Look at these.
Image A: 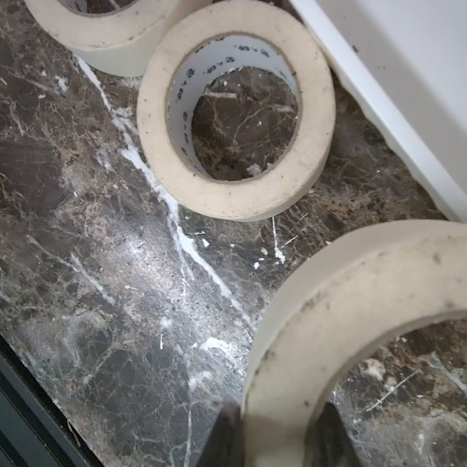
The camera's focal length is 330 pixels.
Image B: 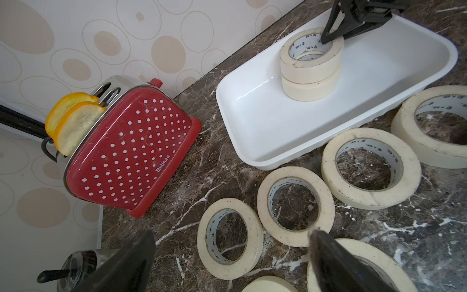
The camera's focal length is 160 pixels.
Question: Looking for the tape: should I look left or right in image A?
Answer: Left

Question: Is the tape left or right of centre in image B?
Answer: Right

